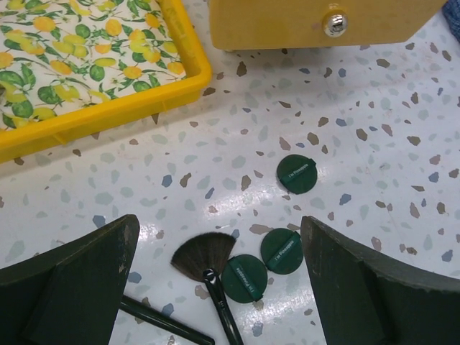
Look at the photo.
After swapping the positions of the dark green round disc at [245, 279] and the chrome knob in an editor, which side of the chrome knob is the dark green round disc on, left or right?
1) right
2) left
1

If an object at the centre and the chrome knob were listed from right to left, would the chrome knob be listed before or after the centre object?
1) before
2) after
1

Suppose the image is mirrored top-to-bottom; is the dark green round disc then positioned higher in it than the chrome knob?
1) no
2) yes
2

